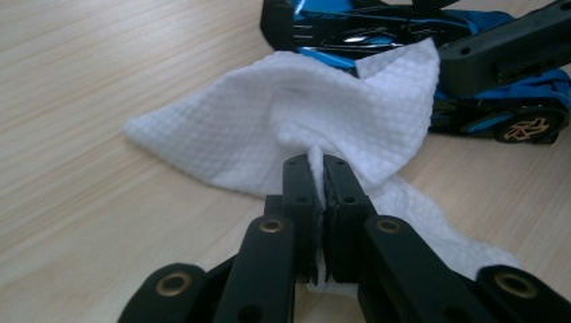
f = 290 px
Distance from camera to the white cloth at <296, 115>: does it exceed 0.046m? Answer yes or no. Yes
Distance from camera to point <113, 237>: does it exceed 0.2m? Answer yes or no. No
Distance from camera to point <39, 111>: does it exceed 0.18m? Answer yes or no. No
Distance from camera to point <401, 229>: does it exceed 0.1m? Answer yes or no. No
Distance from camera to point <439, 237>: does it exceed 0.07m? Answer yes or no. Yes
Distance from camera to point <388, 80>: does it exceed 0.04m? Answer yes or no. Yes
